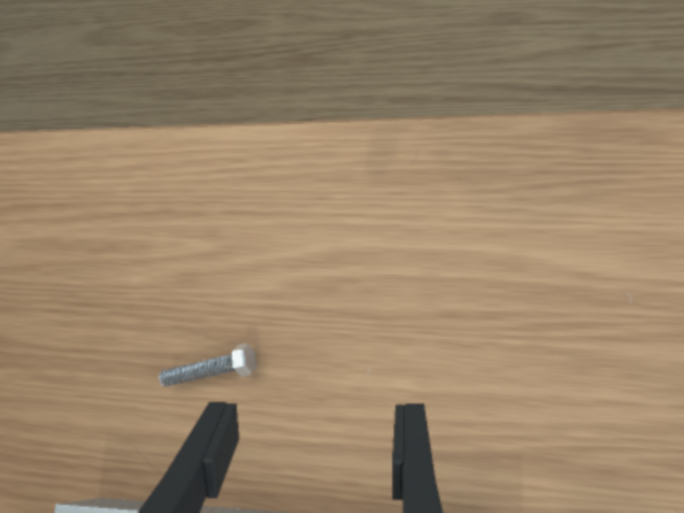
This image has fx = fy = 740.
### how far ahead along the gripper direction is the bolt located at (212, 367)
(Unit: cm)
roughly 8.3 centimetres

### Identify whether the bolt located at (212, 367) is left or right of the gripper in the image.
left

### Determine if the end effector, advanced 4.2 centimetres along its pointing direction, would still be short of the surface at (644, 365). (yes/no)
yes

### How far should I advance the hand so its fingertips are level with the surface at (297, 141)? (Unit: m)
roughly 0.130 metres

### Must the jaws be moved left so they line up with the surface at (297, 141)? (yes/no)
yes

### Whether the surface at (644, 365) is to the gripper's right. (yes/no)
yes

